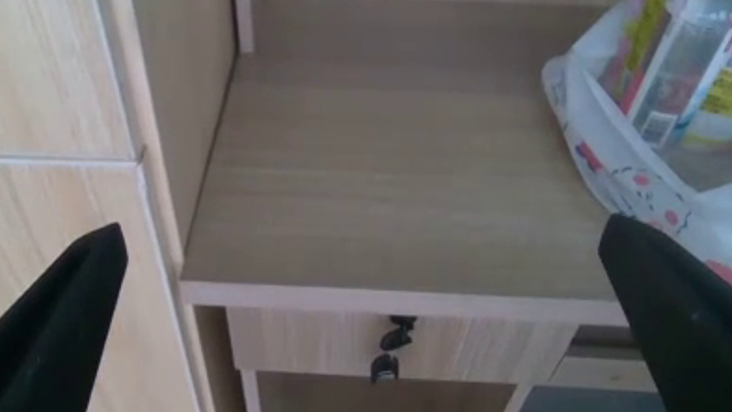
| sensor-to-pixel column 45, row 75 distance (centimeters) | 31.9 |
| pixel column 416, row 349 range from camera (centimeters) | 50.8 |
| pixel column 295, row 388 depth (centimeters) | 96.1 |
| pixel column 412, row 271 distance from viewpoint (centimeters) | 46.0 |
